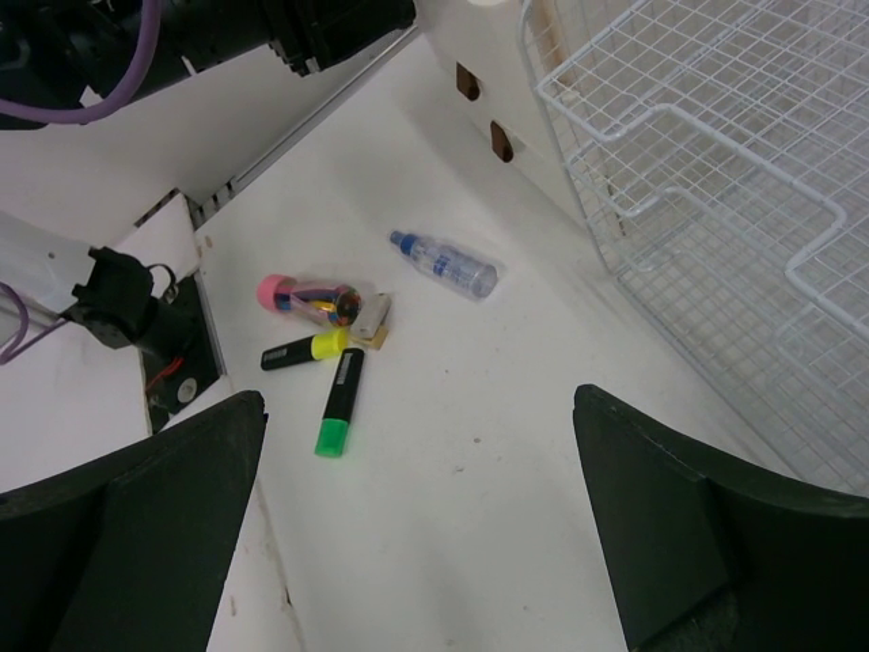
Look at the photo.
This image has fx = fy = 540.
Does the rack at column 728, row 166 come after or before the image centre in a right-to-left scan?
before
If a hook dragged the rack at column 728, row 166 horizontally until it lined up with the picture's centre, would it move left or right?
left
